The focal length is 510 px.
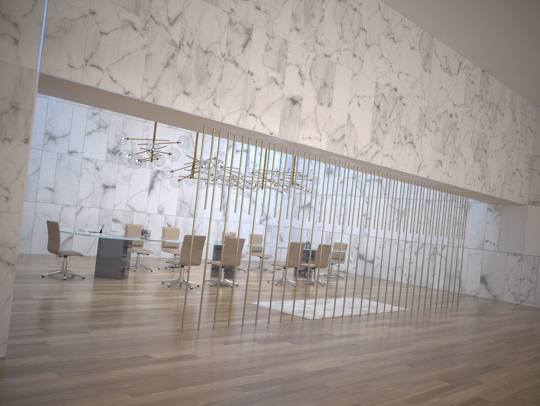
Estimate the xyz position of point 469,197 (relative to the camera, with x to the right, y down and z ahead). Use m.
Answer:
(4.87, -0.13, 12.48)

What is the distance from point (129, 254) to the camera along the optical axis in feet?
32.8

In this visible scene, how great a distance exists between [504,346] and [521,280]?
630cm

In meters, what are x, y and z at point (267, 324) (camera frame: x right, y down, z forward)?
(-0.03, 1.66, 6.99)

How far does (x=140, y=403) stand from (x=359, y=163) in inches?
224

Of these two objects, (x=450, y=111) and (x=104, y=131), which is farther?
(x=104, y=131)

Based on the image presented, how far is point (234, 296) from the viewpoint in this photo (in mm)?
9092

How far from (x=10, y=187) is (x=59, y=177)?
346 inches

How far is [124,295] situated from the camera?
26.5 ft

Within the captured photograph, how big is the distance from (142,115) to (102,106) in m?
0.49

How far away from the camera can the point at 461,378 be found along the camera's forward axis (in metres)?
5.32

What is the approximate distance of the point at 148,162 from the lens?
14339 mm

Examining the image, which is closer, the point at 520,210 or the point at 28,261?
the point at 28,261

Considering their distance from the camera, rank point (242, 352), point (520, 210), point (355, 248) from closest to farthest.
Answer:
point (242, 352) → point (520, 210) → point (355, 248)

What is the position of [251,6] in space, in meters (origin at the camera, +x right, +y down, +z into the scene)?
(-0.22, -2.35, 6.17)

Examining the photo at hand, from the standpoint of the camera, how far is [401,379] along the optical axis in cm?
506

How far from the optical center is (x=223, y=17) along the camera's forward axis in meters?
5.89

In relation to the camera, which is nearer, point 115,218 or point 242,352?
point 242,352

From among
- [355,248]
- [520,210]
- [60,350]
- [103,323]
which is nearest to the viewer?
[60,350]

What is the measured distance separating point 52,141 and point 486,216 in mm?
11254

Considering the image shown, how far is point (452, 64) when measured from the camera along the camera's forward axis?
384 inches

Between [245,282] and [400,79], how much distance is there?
5427 mm

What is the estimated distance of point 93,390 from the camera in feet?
12.7
